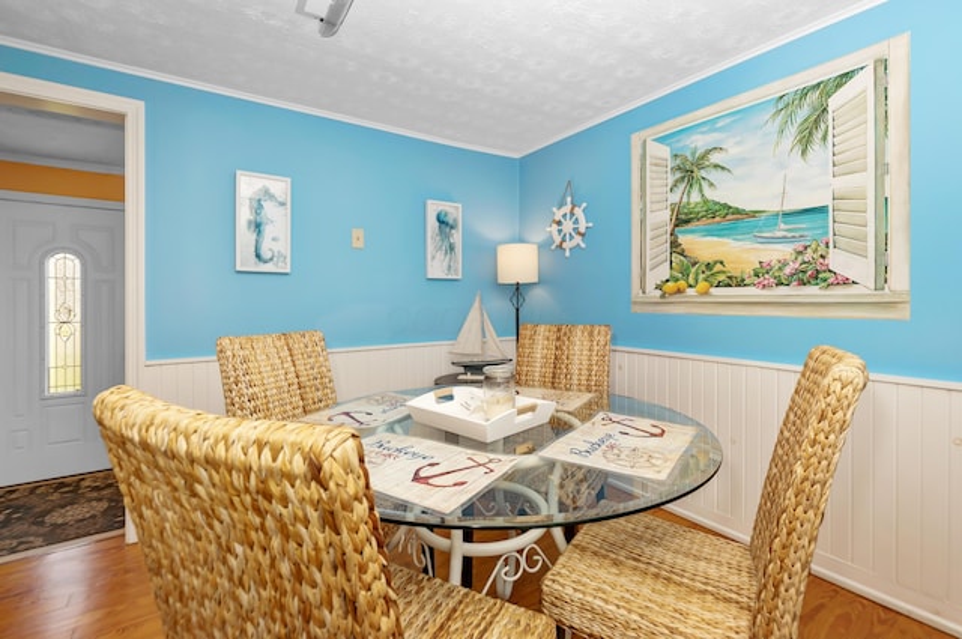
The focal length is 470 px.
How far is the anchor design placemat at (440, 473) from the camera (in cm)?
114.7
